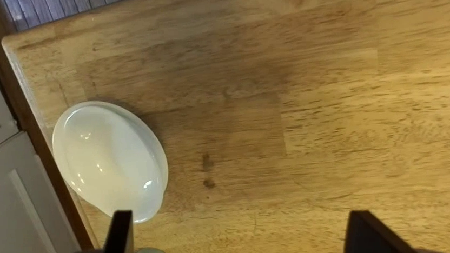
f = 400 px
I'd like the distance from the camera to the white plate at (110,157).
44.9cm.
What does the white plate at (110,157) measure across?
13.4cm.
